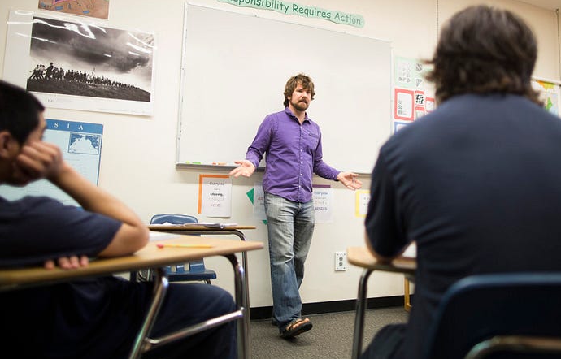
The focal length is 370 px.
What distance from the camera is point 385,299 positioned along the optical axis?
3.18 m

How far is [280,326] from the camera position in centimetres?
230

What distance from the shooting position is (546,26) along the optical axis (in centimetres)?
404

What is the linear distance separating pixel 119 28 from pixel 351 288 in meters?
2.63

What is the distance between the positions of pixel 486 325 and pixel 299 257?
2126 millimetres

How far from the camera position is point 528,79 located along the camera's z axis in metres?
0.76

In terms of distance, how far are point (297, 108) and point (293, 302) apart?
1335 mm

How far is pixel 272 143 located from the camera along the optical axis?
2652 mm

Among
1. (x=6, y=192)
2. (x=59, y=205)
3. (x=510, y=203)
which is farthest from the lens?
(x=6, y=192)

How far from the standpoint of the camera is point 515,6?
154 inches

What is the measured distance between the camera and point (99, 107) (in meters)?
2.49

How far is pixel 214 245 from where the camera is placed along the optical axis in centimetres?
101

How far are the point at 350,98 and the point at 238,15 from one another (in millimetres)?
1130

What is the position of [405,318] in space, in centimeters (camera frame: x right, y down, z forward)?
(95, 106, 282)

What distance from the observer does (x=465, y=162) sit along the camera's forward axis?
62cm

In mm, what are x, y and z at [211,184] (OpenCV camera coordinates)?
(-500, 38, 2698)

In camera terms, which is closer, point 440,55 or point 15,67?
point 440,55

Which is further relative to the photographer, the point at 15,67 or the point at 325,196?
the point at 325,196

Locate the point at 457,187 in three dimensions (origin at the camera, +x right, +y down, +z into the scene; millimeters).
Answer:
(293, 13, 610)

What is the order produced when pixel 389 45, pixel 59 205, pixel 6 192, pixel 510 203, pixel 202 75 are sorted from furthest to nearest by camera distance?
pixel 389 45 > pixel 202 75 > pixel 6 192 > pixel 59 205 > pixel 510 203

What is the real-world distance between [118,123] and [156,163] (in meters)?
0.37

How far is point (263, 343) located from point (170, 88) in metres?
1.82

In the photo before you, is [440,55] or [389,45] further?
[389,45]
